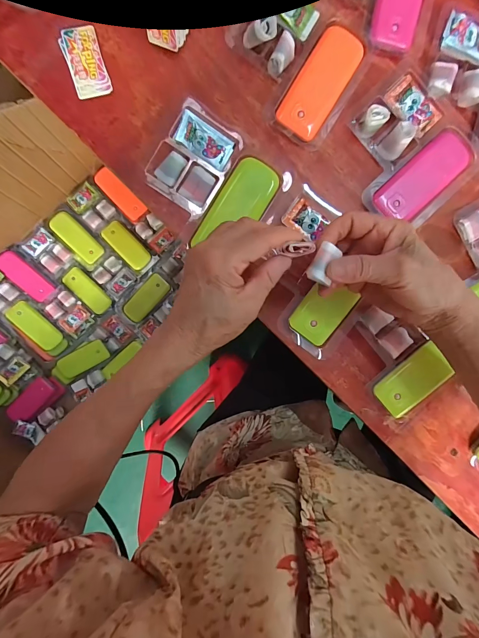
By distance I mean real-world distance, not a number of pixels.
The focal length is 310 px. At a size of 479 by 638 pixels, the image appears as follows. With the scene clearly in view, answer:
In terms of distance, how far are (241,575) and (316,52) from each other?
429 mm

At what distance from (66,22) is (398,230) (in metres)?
0.35

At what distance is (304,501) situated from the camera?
221mm

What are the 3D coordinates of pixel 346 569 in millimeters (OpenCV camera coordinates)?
(63, 147, 180)

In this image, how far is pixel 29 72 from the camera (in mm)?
285

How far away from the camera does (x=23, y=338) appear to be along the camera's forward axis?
608 mm

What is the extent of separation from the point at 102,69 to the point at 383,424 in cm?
45.2

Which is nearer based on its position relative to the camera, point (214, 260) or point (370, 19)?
point (214, 260)

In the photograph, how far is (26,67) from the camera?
11.20 inches

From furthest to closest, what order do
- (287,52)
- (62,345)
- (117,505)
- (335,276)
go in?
(117,505) > (62,345) > (287,52) > (335,276)

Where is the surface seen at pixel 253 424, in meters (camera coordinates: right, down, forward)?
(0.019, 0.138, 0.401)

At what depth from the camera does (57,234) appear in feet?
1.93

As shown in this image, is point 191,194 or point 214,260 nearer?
point 214,260

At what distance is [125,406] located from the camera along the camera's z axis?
23.3cm

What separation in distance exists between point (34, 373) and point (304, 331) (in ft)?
1.83

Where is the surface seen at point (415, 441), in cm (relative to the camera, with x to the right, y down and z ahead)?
(19.1, 13.3, 33.2)

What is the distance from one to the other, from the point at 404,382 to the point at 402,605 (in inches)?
7.20

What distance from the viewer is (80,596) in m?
0.17

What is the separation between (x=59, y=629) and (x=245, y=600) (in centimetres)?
9.8

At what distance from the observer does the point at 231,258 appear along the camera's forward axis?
0.21m

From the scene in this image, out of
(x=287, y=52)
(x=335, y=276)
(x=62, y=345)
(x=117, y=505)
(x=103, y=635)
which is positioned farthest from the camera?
(x=117, y=505)

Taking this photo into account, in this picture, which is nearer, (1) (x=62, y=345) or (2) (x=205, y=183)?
(2) (x=205, y=183)

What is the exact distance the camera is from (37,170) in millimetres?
512
